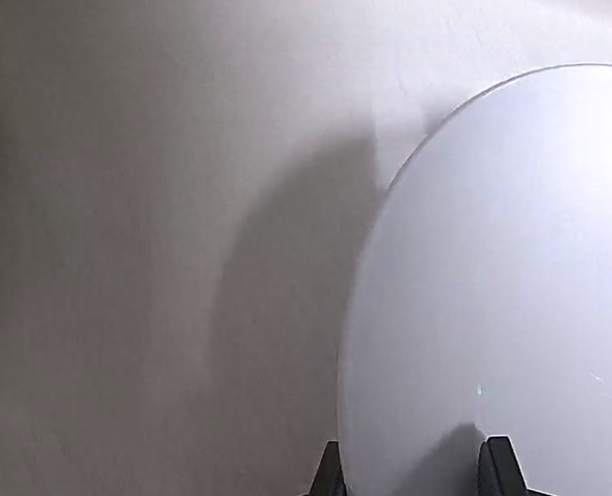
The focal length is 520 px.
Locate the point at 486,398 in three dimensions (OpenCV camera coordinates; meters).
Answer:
(0.043, 0.036, 0.116)

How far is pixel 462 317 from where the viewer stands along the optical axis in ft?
0.403

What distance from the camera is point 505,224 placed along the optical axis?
0.441ft

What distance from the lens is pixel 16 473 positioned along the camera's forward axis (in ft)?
0.612

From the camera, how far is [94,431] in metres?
0.200

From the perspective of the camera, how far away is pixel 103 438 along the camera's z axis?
0.654 ft

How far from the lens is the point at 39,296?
225 millimetres

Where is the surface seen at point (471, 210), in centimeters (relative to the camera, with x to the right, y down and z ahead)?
(4.4, -1.1, 13.5)

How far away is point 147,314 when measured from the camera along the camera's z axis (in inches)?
8.99

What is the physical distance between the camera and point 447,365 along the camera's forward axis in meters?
0.118

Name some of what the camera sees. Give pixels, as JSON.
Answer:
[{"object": "pale desk", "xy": [141, 206]}, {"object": "white plate", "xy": [604, 374]}]

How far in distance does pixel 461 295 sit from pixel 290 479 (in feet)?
0.391
